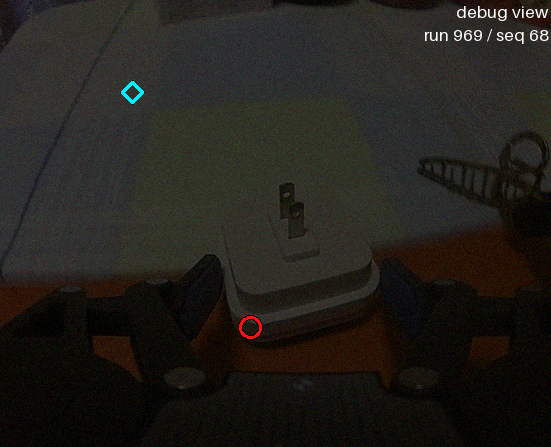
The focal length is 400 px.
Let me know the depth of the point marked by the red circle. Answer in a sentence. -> From the lens, the point marked by the red circle is about 14.7 cm away.
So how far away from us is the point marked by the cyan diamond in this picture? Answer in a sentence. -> Seen from the camera, the point marked by the cyan diamond lies at a depth of 29.3 cm.
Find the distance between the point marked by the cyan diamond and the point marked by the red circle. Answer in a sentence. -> The straight-line distance between the point marked by the cyan diamond and the point marked by the red circle is 22.8 cm.
